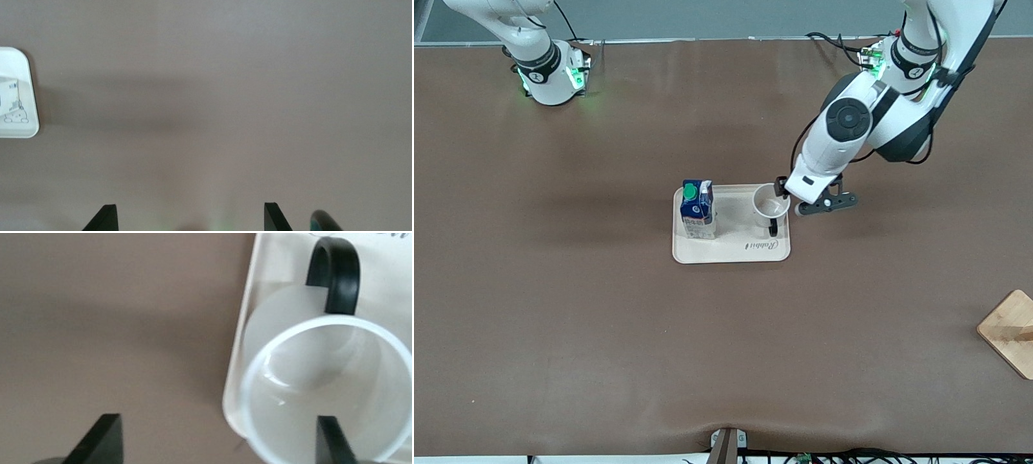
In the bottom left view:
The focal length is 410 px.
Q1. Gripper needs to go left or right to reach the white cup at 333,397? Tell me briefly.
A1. right

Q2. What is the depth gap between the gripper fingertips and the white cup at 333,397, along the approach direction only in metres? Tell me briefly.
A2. About 0.119 metres, forward only.

